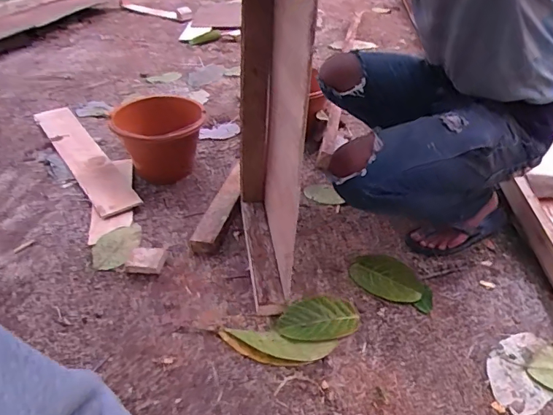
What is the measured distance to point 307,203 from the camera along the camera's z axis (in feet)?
3.995

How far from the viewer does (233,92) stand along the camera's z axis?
1860 mm

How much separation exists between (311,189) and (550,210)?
58.8cm

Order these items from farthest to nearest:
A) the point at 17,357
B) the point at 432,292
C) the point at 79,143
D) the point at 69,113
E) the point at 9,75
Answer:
1. the point at 9,75
2. the point at 69,113
3. the point at 79,143
4. the point at 432,292
5. the point at 17,357

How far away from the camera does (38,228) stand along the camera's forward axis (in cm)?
111.9

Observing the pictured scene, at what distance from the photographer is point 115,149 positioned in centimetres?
151.8

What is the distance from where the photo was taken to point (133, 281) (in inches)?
39.19

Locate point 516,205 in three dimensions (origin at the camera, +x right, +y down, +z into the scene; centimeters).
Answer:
(53.7, -0.5, 103.6)

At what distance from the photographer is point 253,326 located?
877 mm

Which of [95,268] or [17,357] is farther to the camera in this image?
[95,268]

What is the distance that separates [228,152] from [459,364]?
0.909m

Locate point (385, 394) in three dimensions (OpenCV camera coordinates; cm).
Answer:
(18.0, 31.0, 76.7)

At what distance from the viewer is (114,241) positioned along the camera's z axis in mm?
1071

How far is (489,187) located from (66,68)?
2065 millimetres

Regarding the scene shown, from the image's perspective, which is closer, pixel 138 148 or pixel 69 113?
pixel 138 148

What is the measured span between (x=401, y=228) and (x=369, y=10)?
2001 mm

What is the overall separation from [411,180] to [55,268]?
772 mm

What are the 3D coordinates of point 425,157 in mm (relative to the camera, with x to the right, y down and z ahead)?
(266, -90, 826)

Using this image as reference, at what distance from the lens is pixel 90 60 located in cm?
226.8

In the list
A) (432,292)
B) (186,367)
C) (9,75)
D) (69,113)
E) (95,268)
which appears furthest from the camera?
(9,75)

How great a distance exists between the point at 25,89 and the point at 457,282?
6.228ft

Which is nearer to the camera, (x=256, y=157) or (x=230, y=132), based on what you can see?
(x=256, y=157)

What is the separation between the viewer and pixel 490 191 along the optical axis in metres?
1.019
